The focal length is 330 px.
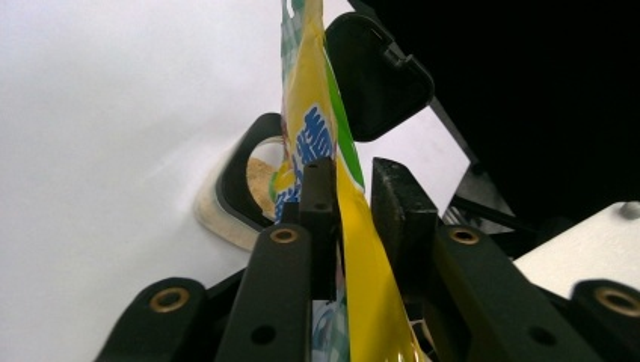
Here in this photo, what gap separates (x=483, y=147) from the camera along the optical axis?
1.347 meters

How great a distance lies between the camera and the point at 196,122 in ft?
0.892

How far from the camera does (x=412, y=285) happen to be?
0.083m

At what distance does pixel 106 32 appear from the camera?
25.1cm

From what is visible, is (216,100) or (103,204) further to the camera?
(216,100)

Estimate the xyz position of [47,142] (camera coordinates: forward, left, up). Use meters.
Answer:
(0.215, 0.180, 0.025)

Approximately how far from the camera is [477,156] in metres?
1.393

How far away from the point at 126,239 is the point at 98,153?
64 mm

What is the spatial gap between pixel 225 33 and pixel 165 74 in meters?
0.075

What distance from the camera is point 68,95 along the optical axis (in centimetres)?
22.8

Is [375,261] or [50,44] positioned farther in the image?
[50,44]

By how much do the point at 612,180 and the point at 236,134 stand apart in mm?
1341

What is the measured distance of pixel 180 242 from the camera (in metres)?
0.242

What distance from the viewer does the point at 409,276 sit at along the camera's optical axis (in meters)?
0.082

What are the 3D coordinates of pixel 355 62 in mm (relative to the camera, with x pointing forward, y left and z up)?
(190, -22, 69)

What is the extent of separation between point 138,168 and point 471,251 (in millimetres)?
239

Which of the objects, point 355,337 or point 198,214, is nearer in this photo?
point 355,337

